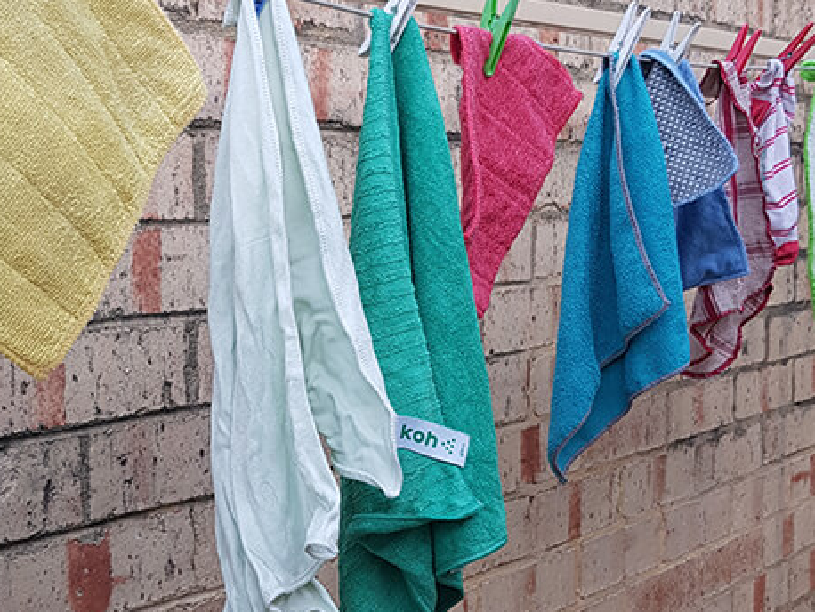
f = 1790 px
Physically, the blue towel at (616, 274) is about thirty-two centimetres in length.
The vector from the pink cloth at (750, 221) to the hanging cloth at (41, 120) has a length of seventy-five centimetres.
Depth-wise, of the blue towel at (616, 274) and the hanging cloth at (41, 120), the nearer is the hanging cloth.
